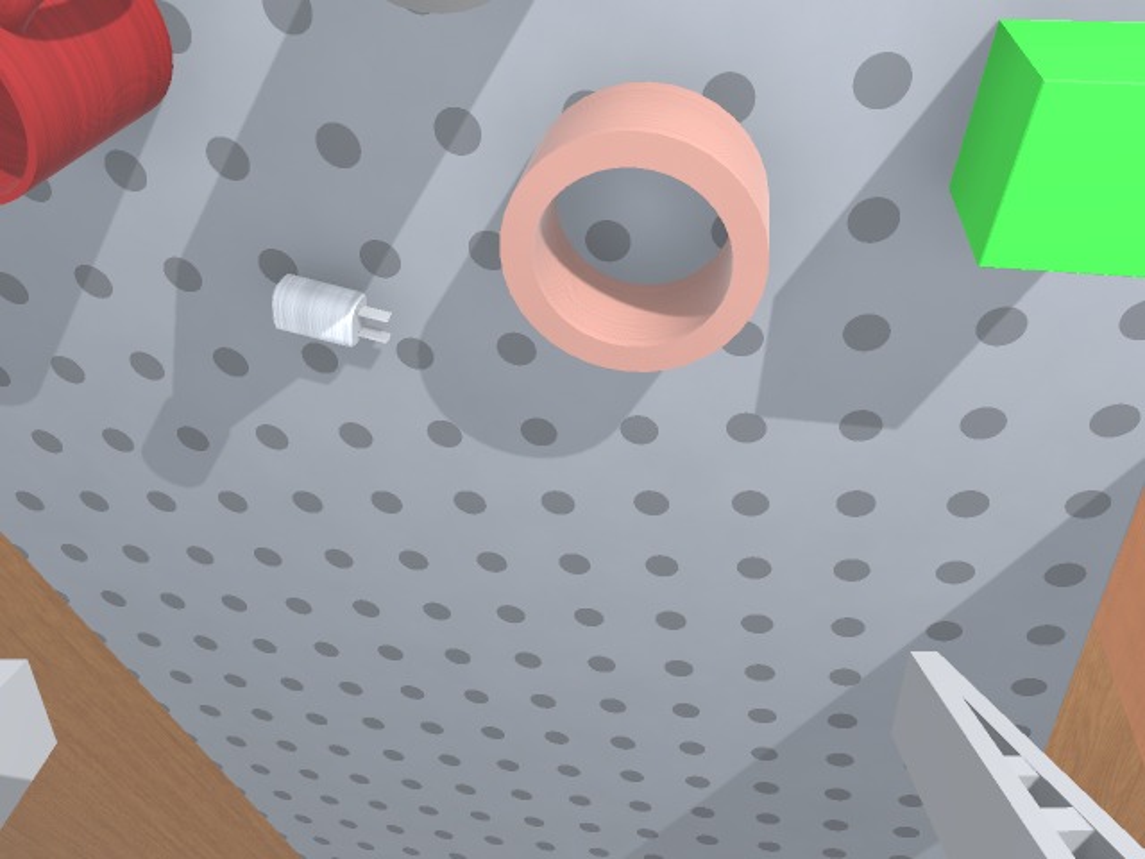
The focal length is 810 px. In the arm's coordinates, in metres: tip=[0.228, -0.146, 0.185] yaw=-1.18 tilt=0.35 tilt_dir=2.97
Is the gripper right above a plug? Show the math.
Plug: pixel (324, 312)
Going straight down, the gripper lands at: (666, 47)
Error right in the picture ≈ -0.147 m
Error up in the picture ≈ -0.121 m
Picture right, in the arm's axes = (cos(yaw), sin(yaw)) = (cos(-1.18), sin(-1.18)) = (0.381, -0.925)
Picture up, in the arm's axes = (-sin(yaw), cos(yaw)) = (0.925, 0.381)
Move = error right × picture right + error up × picture up = -0.147 × (0.381, -0.925) + (-0.121) × (0.925, 0.381) = (-0.168, 0.090) m
Goal = tip + move = (0.228, -0.146) + (-0.168, 0.090) = (0.060, -0.056) m
Distance to move = √((-0.168)² + 0.090²) = 0.191 m
Lined up (within 0.02 m)? 0.191 ≥ 0.02, so no
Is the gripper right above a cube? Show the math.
Cube: pixel (1058, 151)
Going straight down, the gripper lands at: (666, 47)
Error right in the picture ≈ 0.123 m
Error up in the picture ≈ -0.003 m
Picture right, in the arm's axes = (cos(yaw), sin(yaw)) = (cos(-1.18), sin(-1.18)) = (0.381, -0.925)
Picture up, in the arm's axes = (-sin(yaw), cos(yaw)) = (0.925, 0.381)
Move = error right × picture right + error up × picture up = 0.123 × (0.381, -0.925) + (-0.003) × (0.925, 0.381) = (0.044, -0.115) m
Goal = tip + move = (0.228, -0.146) + (0.044, -0.115) = (0.272, -0.261) m
Distance to move = √(0.044² + (-0.115)²) = 0.123 m
Lined up (within 0.02 m)? 0.123 ≥ 0.02, so no
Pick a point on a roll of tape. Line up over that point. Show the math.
Roll of tape: pixel (603, 301)
Going straight down, the gripper lands at: (666, 47)
Error right in the picture ≈ -0.016 m
Error up in the picture ≈ -0.099 m
Picture right, in the arm's axes = (cos(yaw), sin(yaw)) = (cos(-1.18), sin(-1.18)) = (0.381, -0.925)
Picture up, in the arm's axes = (-sin(yaw), cos(yaw)) = (0.925, 0.381)
Move = error right × picture right + error up × picture up = -0.016 × (0.381, -0.925) + (-0.099) × (0.925, 0.381) = (-0.098, -0.023) m
Goal = tip + move = (0.228, -0.146) + (-0.098, -0.023) = (0.130, -0.169) m
Distance to move = √((-0.098)² + (-0.023)²) = 0.101 m
Lined up already (within 0.02 m)? 0.101 ≥ 0.02, so no
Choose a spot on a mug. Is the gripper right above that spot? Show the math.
Mug: pixel (74, 81)
Going straight down, the gripper lands at: (666, 47)
Error right in the picture ≈ -0.201 m
Error up in the picture ≈ -0.007 m
Picture right, in the arm's axes = (cos(yaw), sin(yaw)) = (cos(-1.18), sin(-1.18)) = (0.381, -0.925)
Picture up, in the arm's axes = (-sin(yaw), cos(yaw)) = (0.925, 0.381)
Move = error right × picture right + error up × picture up = -0.201 × (0.381, -0.925) + (-0.007) × (0.925, 0.381) = (-0.083, 0.183) m
Goal = tip + move = (0.228, -0.146) + (-0.083, 0.183) = (0.145, 0.037) m
Distance to move = √((-0.083)² + 0.183²) = 0.201 m
Lined up (within 0.02 m)? 0.201 ≥ 0.02, so no
